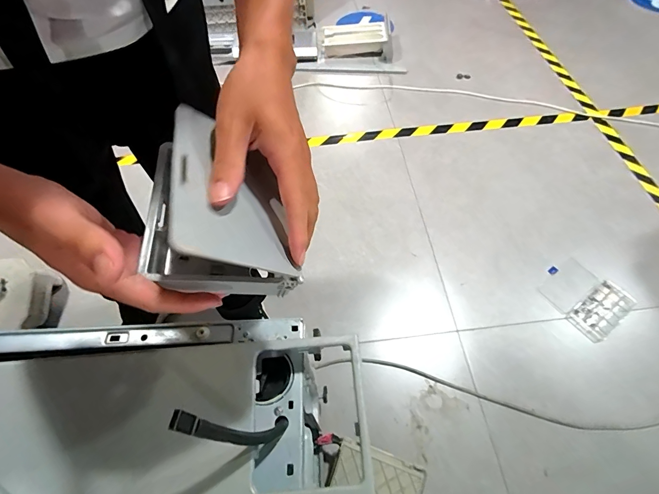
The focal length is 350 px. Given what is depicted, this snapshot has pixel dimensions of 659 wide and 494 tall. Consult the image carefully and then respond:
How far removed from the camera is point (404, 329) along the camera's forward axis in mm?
963

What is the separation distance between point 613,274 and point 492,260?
32.3cm

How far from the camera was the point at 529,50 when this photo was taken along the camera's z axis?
63.08 inches

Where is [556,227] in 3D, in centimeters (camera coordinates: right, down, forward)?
(73.0, -6.2, 113.5)

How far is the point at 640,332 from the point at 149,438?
113.1 centimetres

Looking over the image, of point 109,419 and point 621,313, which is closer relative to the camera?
point 109,419

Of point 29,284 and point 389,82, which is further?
point 389,82

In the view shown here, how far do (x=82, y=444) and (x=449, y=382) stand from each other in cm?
77.7

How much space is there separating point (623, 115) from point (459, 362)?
118.0 cm

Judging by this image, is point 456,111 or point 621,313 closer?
point 621,313

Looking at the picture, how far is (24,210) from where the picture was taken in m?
0.19

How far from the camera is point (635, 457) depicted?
776mm

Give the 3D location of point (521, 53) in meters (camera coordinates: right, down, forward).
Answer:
(0.869, -0.873, 1.597)

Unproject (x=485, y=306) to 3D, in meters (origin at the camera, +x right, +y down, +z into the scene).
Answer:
(0.430, 0.165, 0.973)

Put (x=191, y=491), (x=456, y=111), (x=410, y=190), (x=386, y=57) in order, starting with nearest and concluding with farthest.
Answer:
(x=191, y=491) → (x=410, y=190) → (x=456, y=111) → (x=386, y=57)

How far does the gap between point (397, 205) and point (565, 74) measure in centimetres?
101.0

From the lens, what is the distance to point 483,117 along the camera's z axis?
1351mm

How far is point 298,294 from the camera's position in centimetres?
100.9

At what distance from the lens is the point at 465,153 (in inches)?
49.74

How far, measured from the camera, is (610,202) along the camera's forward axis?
115.6 cm

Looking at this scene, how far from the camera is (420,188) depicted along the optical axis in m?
1.19

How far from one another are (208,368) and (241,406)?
5.3cm

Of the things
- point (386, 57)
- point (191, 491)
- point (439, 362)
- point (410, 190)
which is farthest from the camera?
point (386, 57)
